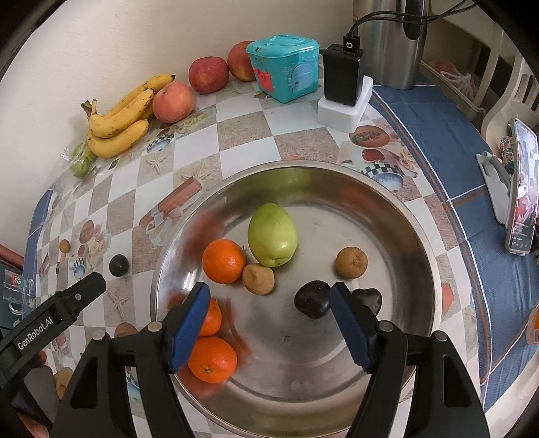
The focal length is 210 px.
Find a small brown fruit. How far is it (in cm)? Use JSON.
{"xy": [350, 262], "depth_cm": 14.2}
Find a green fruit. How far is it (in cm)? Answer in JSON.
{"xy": [272, 235], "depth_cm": 14.7}
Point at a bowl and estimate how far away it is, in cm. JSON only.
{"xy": [296, 382], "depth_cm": 13.5}
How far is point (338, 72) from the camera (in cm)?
15.2
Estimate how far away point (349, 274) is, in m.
0.14
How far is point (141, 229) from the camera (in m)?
0.22
